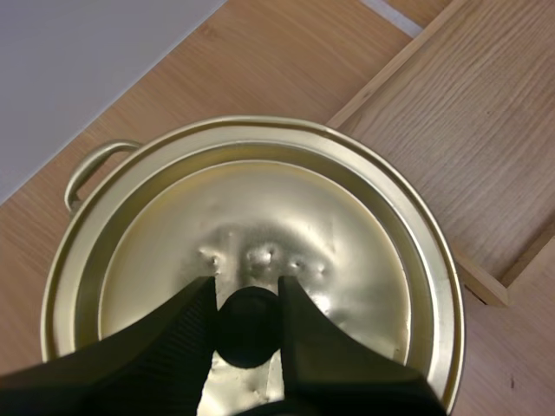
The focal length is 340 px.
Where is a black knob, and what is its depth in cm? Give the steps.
Position in the image: (250, 328)
Edge pixels: (248, 287), (248, 368)
Size in the image = 368 - 287 = 81 px
True size ≈ 2.8 cm
Distance from the camera = focal length × true size / size in the image = 340 × 2.8 / 81 = 11.8 cm
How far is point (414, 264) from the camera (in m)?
0.139
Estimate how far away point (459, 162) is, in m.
0.236
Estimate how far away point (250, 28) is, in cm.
28.5
